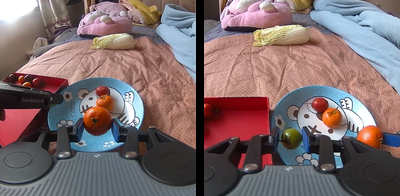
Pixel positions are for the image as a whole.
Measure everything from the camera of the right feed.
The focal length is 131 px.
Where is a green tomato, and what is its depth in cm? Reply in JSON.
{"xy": [292, 138], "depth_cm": 13.9}
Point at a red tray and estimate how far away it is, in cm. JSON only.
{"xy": [234, 123], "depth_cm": 22.2}
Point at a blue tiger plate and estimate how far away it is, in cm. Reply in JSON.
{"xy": [359, 103], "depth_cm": 25.5}
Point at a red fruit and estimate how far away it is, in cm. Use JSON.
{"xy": [320, 104], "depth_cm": 24.8}
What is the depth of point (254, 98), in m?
0.234
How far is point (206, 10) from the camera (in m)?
0.995
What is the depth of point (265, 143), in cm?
10.4
